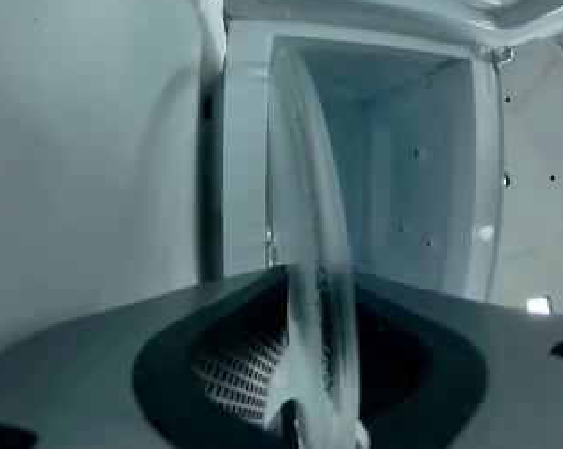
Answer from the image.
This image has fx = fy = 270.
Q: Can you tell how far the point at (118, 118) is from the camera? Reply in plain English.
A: 77 millimetres, roughly.
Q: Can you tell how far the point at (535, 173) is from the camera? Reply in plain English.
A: 2138 millimetres, roughly.
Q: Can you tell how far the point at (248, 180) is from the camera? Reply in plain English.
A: 168 millimetres, roughly.
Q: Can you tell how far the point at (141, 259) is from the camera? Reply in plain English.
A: 108 millimetres, roughly.
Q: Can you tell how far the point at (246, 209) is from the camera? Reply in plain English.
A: 174 millimetres, roughly.
